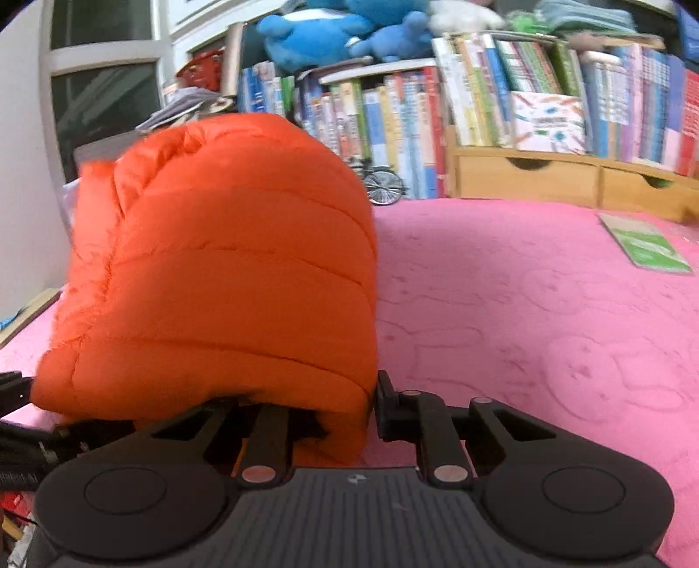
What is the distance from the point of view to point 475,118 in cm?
46.4

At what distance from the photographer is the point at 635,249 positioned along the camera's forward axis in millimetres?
278

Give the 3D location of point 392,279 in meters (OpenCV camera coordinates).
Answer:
(0.033, -0.021, 0.296)

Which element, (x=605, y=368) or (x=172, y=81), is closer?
(x=605, y=368)

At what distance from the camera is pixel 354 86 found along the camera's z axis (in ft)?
1.530

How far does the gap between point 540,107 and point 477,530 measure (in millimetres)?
521

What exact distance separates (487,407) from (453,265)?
0.235 m

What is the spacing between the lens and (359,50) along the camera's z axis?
43.4 cm

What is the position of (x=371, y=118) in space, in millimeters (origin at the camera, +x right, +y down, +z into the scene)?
(26, -318, 505)

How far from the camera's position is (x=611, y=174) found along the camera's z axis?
0.363 metres

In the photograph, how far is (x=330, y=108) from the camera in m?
0.493

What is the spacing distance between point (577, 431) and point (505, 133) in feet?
1.627

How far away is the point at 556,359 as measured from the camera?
17.8 cm

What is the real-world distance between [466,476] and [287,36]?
61.7cm

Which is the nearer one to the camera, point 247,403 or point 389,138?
point 247,403

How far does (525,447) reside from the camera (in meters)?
0.061

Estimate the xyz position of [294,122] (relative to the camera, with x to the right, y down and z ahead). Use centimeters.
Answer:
(-10.9, -31.5, 50.6)

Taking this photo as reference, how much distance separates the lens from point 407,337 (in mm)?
222

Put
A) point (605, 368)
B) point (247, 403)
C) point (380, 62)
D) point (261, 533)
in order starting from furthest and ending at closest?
point (380, 62)
point (605, 368)
point (247, 403)
point (261, 533)

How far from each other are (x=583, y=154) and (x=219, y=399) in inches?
21.47

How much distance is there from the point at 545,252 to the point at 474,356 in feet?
0.607

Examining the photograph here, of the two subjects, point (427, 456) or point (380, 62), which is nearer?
point (427, 456)

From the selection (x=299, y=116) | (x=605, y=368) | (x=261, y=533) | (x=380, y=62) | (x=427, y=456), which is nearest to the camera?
(x=261, y=533)
